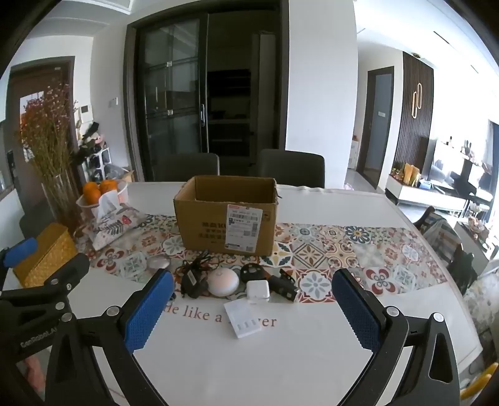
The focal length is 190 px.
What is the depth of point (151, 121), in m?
1.597
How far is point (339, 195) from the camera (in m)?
0.800
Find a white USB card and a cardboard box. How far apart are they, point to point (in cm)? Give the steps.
White USB card: pixel (245, 323), depth ≈ 31.0 cm
Cardboard box: pixel (201, 203), depth ≈ 40.5 cm
Gap in the image plane ≈ 24.0 cm
Depth gap = 40.5 - 31.0 = 9.5 cm
Straight-line distance = √(gap in the image plane² + depth gap²) = √(24.0² + 9.5²) = 25.8 cm
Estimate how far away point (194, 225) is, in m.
0.442
